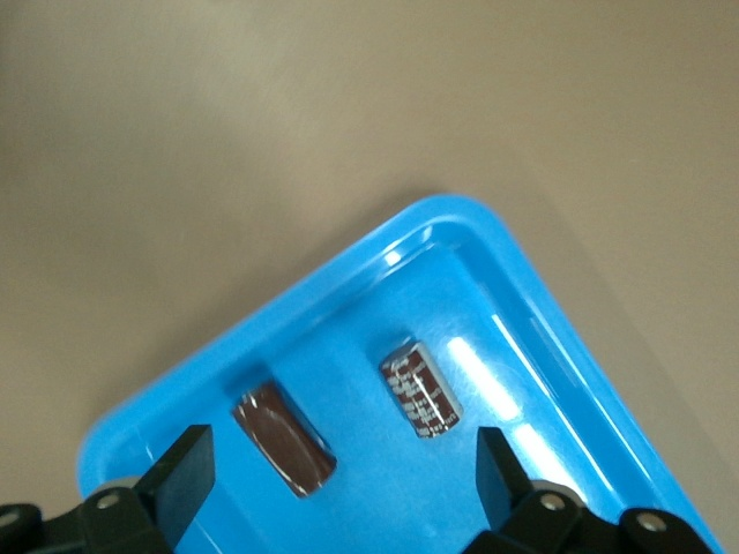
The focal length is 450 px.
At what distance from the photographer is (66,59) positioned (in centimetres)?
25.2

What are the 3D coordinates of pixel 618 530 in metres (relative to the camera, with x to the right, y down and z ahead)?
(0.055, 0.055, 0.099)

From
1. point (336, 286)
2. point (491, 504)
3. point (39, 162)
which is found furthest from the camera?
point (39, 162)

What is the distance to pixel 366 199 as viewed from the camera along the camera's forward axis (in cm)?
26.3

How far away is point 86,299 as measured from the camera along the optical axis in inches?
10.11

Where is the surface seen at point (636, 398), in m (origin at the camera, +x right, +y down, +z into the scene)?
(0.163, 0.072, 0.274)

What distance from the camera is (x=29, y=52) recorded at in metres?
0.25

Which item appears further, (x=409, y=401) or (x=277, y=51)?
(x=277, y=51)

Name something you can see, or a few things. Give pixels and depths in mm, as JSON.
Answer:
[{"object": "tray floor", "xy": [381, 301], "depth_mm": 262}]

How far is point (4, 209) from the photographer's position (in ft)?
0.83

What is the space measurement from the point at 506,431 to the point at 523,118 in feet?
0.61

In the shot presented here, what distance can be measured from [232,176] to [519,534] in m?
0.23

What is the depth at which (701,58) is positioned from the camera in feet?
0.89

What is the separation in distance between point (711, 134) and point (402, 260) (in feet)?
0.68

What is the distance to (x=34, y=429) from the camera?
10.15 inches

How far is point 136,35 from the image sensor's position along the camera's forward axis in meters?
0.25

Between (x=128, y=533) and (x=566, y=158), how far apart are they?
0.27 meters

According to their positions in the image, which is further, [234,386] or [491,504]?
[234,386]
